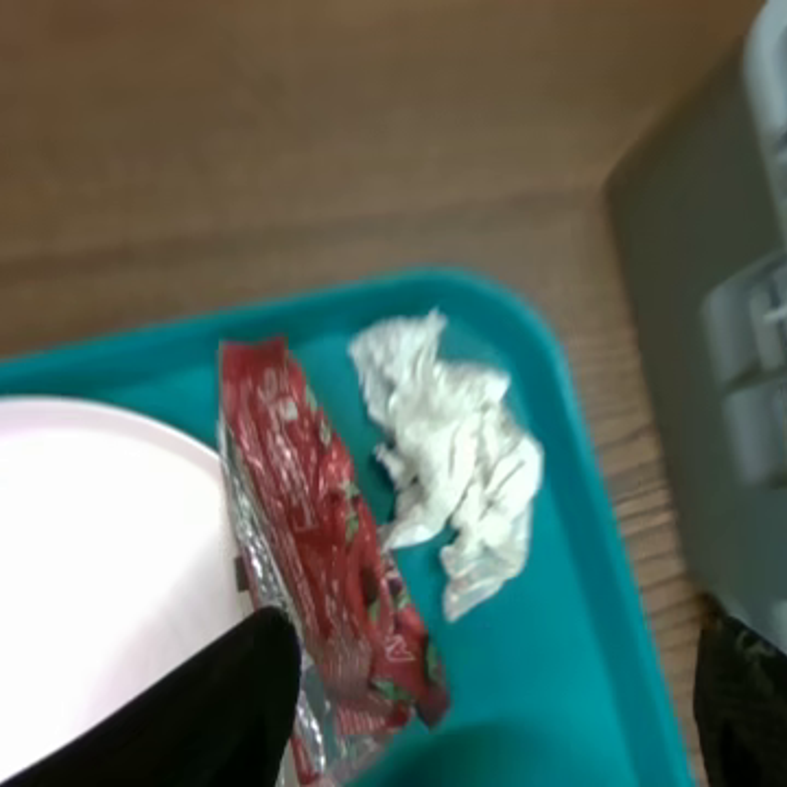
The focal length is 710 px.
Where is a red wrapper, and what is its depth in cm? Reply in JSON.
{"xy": [320, 571], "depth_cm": 20.2}
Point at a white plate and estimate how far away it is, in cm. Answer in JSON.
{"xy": [14, 538], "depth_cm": 22.0}
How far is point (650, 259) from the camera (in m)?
0.252
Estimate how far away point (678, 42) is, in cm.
29.4
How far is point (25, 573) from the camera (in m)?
0.220
